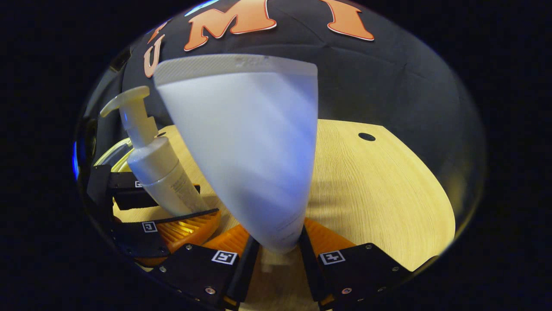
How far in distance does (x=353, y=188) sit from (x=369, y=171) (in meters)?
0.064

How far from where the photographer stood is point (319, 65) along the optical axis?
309 mm

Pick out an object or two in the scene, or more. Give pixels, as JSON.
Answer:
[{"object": "white tube", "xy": [254, 164]}, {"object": "suitcase", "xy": [112, 157]}, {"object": "pump bottle", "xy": [157, 166]}]

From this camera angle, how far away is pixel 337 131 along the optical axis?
0.373m

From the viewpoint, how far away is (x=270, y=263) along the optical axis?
10.6 centimetres

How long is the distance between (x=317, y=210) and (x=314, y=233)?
0.230 feet

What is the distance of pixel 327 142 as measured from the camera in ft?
1.045

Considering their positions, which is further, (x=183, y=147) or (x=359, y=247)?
(x=183, y=147)

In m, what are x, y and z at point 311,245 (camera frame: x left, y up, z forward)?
(-0.025, -0.071, 0.081)

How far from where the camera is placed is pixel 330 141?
32.5cm

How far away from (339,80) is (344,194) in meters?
0.382

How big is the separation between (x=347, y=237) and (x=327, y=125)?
382mm

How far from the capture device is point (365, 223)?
13.5cm

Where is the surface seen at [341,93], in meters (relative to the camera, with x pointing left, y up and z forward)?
(-0.211, 0.244, 0.366)

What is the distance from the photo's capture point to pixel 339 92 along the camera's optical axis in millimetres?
364

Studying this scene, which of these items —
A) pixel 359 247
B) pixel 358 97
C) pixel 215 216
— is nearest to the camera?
pixel 359 247

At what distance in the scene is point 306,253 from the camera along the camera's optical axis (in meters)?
0.072

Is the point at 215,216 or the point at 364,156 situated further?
the point at 364,156
